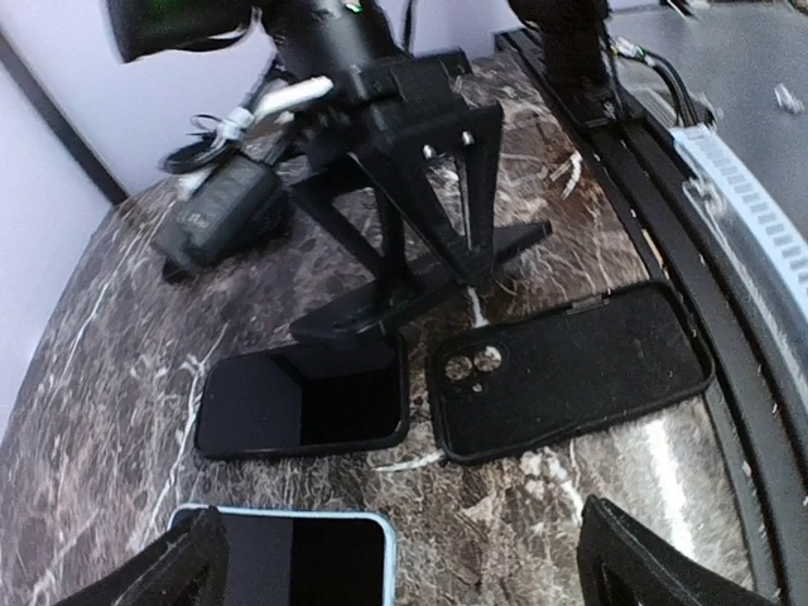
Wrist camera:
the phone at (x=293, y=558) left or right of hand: left
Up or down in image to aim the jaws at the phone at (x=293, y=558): down
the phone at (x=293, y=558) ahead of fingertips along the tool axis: 6.2 cm
